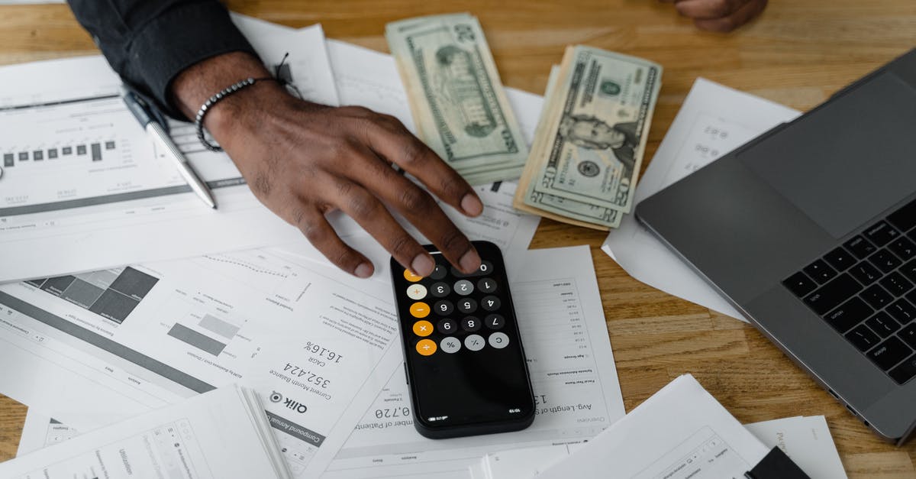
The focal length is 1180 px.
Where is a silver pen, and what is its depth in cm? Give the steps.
Pixel: (166, 146)
Opposite edges: (124, 90), (215, 208)
Size in pixels = sqrt((215 - 124)^2 + (208 - 90)^2) = 149 px
Actual size: about 12.1 cm
Depth = focal length * actual size / size in pixels = 1180 * 12.1 / 149 = 95.8 cm
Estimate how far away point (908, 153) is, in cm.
93.9
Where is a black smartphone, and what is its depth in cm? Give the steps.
Pixel: (462, 347)
Opposite edges: (433, 247), (481, 432)
Size in pixels = sqrt((481 - 433)^2 + (432 - 247)^2) = 191 px
Actual size: about 13.7 cm
Depth = focal length * actual size / size in pixels = 1180 * 13.7 / 191 = 84.6 cm
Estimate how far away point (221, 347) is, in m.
0.854
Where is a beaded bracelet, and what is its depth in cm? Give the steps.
Pixel: (214, 101)
Opposite edges: (197, 138), (266, 76)
Size in pixels = sqrt((266 - 197)^2 + (138 - 76)^2) = 93 px
Actual size: about 7.6 cm
Depth = focal length * actual size / size in pixels = 1180 * 7.6 / 93 = 96.4 cm
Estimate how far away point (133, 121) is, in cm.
96.8
